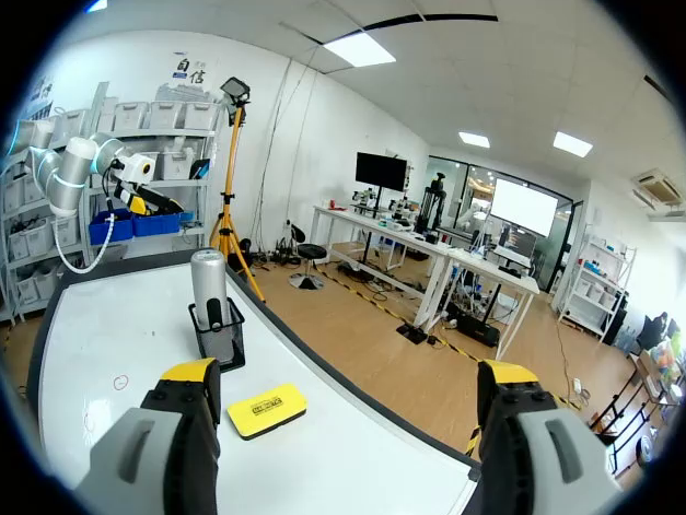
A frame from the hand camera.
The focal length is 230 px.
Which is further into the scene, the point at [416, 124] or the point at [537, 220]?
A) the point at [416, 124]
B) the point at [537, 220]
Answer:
A
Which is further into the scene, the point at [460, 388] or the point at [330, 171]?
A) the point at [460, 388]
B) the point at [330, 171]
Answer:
B
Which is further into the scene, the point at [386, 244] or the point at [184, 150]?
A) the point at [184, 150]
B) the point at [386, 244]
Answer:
B
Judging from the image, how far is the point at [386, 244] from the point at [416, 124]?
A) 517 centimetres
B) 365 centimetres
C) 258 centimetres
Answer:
C
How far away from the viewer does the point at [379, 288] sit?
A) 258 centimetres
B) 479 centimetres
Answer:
A
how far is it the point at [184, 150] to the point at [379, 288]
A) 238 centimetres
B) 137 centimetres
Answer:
A
